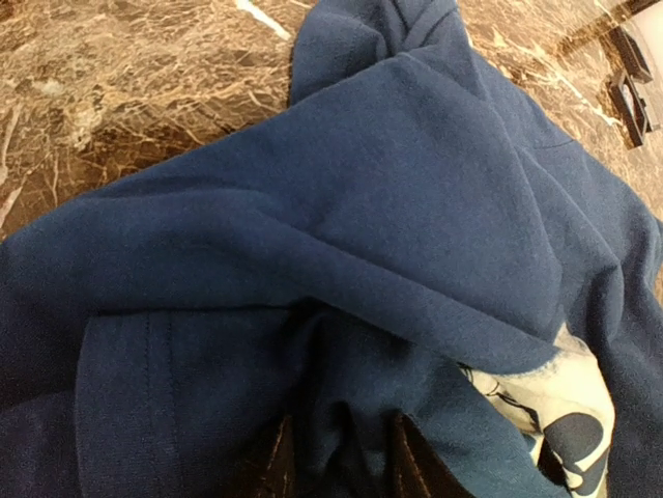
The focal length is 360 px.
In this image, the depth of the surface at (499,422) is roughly 0.095 metres.
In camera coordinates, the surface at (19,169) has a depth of 0.091 metres.
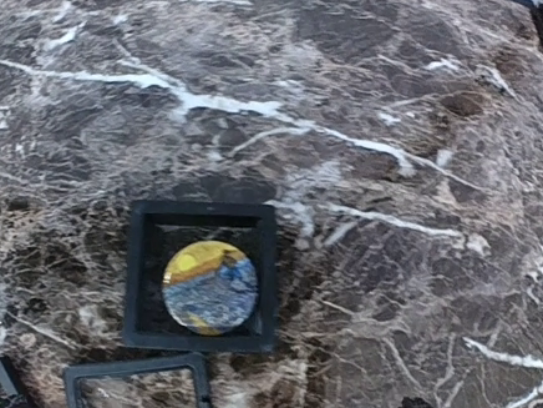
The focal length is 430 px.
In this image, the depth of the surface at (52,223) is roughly 0.202 metres.
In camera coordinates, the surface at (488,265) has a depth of 0.233 metres.
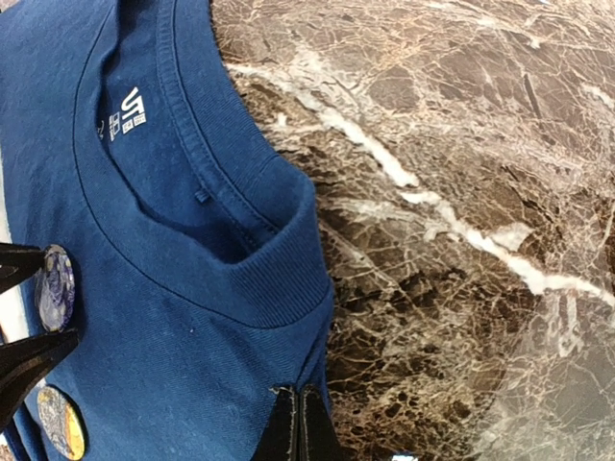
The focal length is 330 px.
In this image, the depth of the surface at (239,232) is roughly 0.104 metres.
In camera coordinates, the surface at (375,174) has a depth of 0.098 metres.
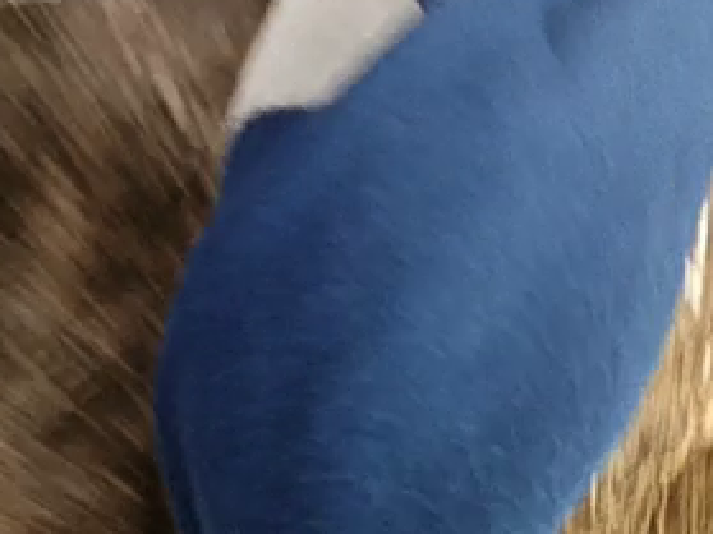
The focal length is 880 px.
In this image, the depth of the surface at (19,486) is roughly 0.203 metres.
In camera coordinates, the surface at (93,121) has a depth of 0.244 metres.
